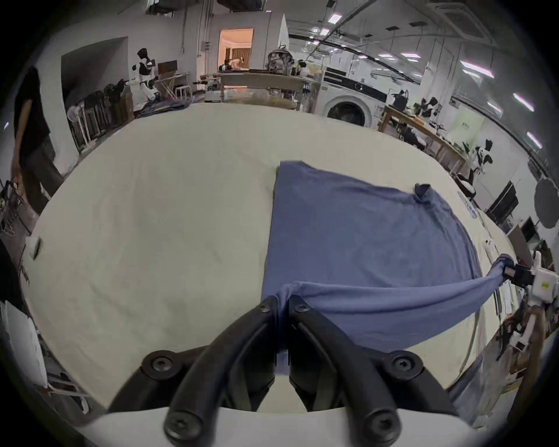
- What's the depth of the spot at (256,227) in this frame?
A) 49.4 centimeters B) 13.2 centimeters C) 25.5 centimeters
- C
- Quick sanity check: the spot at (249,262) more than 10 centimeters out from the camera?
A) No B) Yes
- B
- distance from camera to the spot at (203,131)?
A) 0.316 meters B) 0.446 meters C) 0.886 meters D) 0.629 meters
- B
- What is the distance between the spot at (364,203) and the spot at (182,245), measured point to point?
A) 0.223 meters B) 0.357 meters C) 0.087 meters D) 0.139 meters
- B
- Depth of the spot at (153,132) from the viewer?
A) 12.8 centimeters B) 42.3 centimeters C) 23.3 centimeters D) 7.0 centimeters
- B
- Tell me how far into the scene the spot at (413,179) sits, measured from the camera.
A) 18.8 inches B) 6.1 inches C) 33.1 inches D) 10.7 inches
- A
